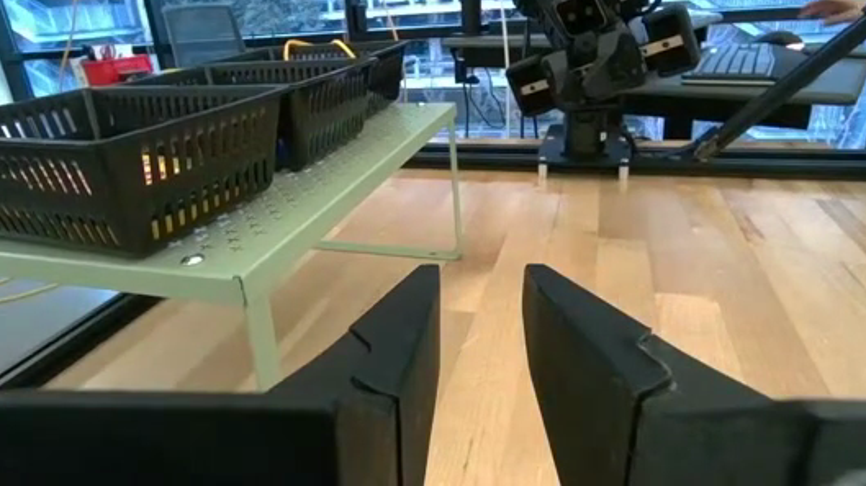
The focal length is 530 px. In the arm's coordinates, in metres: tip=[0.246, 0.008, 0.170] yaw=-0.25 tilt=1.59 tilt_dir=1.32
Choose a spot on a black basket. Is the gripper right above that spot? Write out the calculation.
Black basket: pixel (95, 169)
Where the gripper would land: below the picture
Error right in the picture ≈ -0.132 m
Error up in the picture ≈ 0.086 m
Picture right, in the arm's axes = (cos(yaw), sin(yaw)) = (cos(-0.25), sin(-0.25)) = (0.969, -0.247)
Picture up, in the arm's axes = (-sin(yaw), cos(yaw)) = (0.247, 0.969)
Move = error right * picture right + error up * picture up = -0.132 * (0.969, -0.247) + 0.086 * (0.247, 0.969) = (-0.107, 0.116) m
New position = tip + move = (0.246, 0.008) + (-0.107, 0.116) = (0.139, 0.124) m
Distance to move = sqrt((-0.107)^2 + 0.116^2) = 0.158 m
Lined up (within 0.02 m)? 0.158 >= 0.02, so no
